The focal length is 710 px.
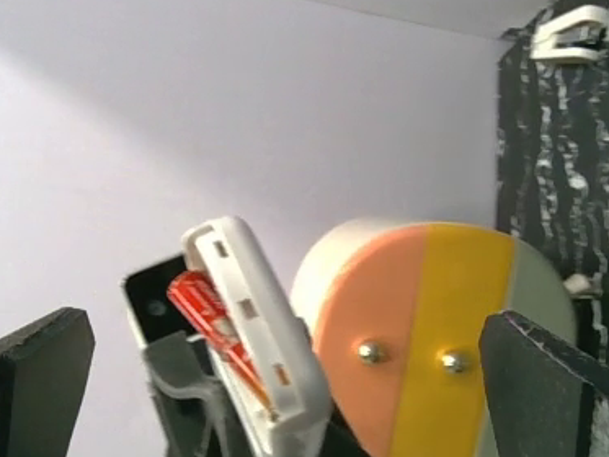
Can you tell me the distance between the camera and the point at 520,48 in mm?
870

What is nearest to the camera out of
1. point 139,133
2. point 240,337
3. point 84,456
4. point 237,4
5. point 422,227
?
point 240,337

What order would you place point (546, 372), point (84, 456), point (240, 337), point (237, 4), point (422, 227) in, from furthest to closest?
1. point (237, 4)
2. point (84, 456)
3. point (422, 227)
4. point (240, 337)
5. point (546, 372)

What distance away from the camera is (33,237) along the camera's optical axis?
76.6cm

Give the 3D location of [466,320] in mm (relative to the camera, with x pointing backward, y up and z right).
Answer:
(-596, -78, 137)

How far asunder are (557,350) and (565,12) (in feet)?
2.474

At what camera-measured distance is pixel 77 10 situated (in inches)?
33.04

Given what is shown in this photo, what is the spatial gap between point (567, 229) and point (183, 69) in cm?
47.2

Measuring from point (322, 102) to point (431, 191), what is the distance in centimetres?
17.5

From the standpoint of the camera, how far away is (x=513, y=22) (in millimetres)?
904

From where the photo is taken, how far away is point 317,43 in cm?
89.7

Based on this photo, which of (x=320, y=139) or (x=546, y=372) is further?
(x=320, y=139)

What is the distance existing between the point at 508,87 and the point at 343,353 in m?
0.468

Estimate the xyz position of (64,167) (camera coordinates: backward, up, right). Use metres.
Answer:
(-0.791, 0.068, -0.266)

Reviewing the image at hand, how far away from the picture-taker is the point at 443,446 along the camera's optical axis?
23.68 inches

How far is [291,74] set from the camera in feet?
2.881

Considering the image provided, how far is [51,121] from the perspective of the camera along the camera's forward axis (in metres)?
0.801

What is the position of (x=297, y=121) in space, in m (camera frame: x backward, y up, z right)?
(-0.865, 0.129, -0.008)

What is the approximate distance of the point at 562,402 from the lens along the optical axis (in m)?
0.101

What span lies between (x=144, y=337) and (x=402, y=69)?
65.5cm

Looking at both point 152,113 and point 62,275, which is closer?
point 62,275

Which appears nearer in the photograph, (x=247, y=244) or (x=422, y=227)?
(x=247, y=244)

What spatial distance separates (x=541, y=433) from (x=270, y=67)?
2.631 ft
